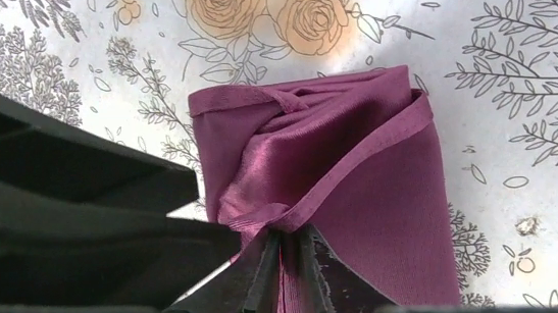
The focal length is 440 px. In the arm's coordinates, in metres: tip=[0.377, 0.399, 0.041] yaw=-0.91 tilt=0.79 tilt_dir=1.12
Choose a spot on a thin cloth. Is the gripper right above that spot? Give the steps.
Thin cloth: pixel (320, 156)
Where the gripper would land: (288, 233)
Gap right in the image ≈ 0.008 m
Gap up in the image ≈ 0.025 m
Image right, in the arm's axes = (cos(yaw), sin(yaw)) = (cos(-0.91), sin(-0.91)) = (0.614, -0.790)
Image up, in the arm's axes = (-sin(yaw), cos(yaw)) = (0.790, 0.614)
Move = gap right × image right + gap up × image up = 0.008 × (0.614, -0.790) + 0.025 × (0.790, 0.614) = (0.025, 0.009) m
Goal = tip + move = (0.377, 0.399) + (0.025, 0.009) = (0.402, 0.408) m
Length of the move = √(0.025² + 0.009²) = 0.027 m
Lined up (within 0.02 m)? 0.027 ≥ 0.02, so no
